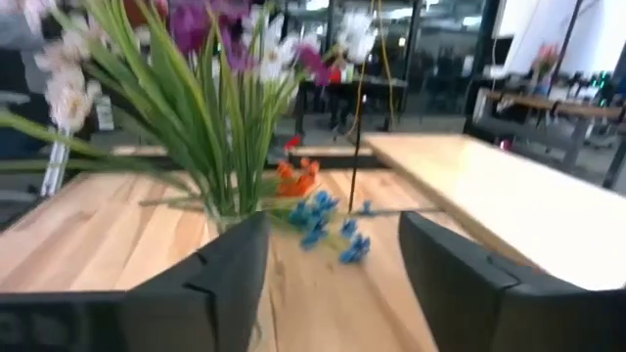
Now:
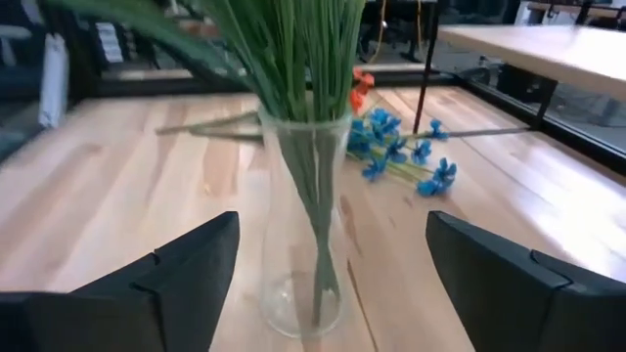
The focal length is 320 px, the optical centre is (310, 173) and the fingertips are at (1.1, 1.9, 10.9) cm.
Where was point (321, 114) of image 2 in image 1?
[244, 210]
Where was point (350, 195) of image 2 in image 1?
[286, 260]
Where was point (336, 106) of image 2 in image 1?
[252, 206]
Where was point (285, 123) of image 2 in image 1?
[220, 218]
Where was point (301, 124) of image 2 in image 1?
[231, 218]
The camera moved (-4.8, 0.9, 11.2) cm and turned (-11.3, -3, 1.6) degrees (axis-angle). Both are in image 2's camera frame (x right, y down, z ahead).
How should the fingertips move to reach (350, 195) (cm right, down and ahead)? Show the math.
Match in image 1: (286, 260)
Lens distortion: small
With the camera's turn undone = (286, 260) rotated by (11.3, 3, -1.6) degrees = (305, 195)
Disparity in x = 305 - 350 = -45 px
Pixels from centre = 305 - 310 = -5 px
Depth = (focal length * move right - pixels from centre * move ahead) / disparity = (320 * (-4.8) - (-5) * 11.2) / (-45) = (-1536 - (-56)) / (-45) = -1480 / (-45) = 32.9 cm
Right of the camera = (x - centre x) * depth / focal length = (350 - 310) * 32.9 / 320 = 4.1 cm
Down from the camera = (y - centre y) * depth / focal length = (195 - 173) * 32.9 / 320 = 2.3 cm
Offset = (right, down, depth) - fingertips = (4.1, 2.3, 32.9) - (1.1, 1.9, 10.9) = (3.0, 0.4, 22.0) cm
Between the fingers? no
